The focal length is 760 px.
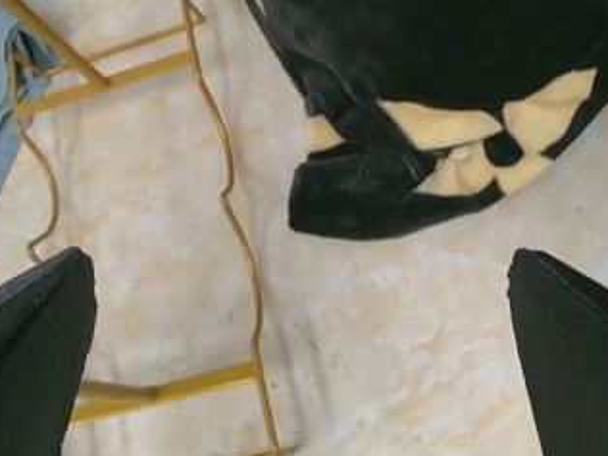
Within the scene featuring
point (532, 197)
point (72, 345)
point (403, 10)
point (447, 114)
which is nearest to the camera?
point (72, 345)

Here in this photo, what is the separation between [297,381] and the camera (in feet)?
1.708

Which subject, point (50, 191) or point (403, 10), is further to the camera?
point (50, 191)

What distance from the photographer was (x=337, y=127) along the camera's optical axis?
1.747 ft

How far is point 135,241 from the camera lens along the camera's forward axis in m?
0.577

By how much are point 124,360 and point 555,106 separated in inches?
13.59

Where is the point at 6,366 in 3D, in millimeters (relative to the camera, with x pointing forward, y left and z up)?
(109, 42, -19)

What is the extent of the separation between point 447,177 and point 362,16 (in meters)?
0.131

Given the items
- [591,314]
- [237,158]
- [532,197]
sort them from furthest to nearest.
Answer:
1. [237,158]
2. [532,197]
3. [591,314]

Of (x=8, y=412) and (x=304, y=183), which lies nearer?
(x=8, y=412)

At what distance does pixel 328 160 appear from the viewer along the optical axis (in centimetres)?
53.3

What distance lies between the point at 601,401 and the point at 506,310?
40.2 cm

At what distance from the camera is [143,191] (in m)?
0.585

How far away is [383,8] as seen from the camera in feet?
1.343

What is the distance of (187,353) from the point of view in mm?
546

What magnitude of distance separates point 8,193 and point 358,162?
294mm

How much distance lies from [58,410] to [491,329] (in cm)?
40.1

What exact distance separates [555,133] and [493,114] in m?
0.039

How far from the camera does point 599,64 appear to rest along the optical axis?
0.411 meters

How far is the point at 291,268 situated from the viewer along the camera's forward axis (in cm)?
54.0

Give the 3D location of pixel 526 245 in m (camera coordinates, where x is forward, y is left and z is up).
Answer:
(0.501, -0.148, -0.011)

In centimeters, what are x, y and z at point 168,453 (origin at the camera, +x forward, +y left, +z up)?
(53.2, 9.2, -15.3)

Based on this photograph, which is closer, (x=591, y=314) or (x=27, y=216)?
(x=591, y=314)
